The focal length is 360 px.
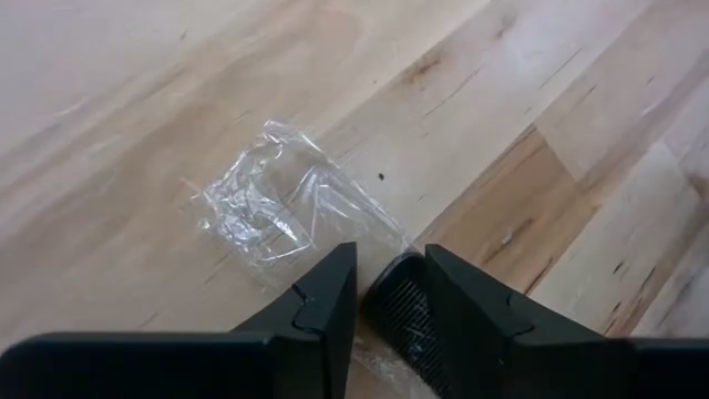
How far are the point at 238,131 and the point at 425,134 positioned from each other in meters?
0.047

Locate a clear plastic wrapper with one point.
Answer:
[277, 205]

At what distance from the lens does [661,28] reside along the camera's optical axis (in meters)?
0.124

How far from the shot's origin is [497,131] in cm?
10.1

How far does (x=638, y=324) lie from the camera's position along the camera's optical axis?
4.48 inches

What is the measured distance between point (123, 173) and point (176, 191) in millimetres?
12

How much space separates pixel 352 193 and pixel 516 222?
49 millimetres

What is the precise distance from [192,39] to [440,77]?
6.3cm

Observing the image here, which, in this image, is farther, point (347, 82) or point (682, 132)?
point (682, 132)

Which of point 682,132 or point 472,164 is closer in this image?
point 472,164

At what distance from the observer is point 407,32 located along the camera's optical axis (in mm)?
97

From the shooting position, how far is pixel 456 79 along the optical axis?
9.9cm

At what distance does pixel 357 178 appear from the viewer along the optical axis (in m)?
0.089

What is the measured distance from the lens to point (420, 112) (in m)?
0.095

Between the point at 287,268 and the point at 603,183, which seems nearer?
the point at 287,268

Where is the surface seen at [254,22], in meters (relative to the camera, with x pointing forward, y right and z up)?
(0.087, -0.025, 0.044)

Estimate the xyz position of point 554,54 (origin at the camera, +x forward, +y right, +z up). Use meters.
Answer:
(0.110, 0.061, 0.045)

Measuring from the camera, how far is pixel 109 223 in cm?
7.6

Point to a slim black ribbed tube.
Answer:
(401, 314)
